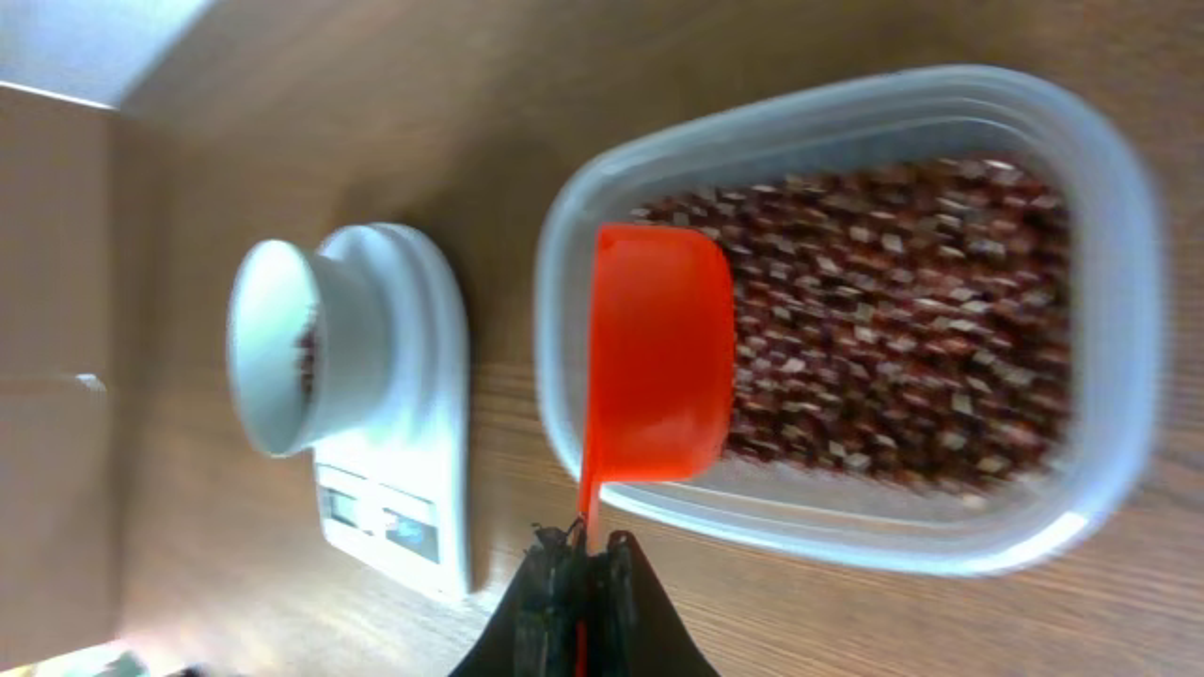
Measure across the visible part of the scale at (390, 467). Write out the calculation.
Physical size ≈ 22.2 cm
Opposite edges: (389, 224), (392, 576)
Size in pixels = sqrt((392 - 389)^2 + (576 - 224)^2) = 352 px
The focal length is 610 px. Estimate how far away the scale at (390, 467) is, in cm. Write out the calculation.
Depth = focal length * physical size / size in pixels = 610 * 22.2 / 352 = 38.5 cm
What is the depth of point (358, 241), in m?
0.36
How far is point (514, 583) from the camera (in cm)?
7.4
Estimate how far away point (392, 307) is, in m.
0.34
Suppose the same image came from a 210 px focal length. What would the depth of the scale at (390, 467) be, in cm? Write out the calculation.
Depth = focal length * physical size / size in pixels = 210 * 22.2 / 352 = 13.2 cm
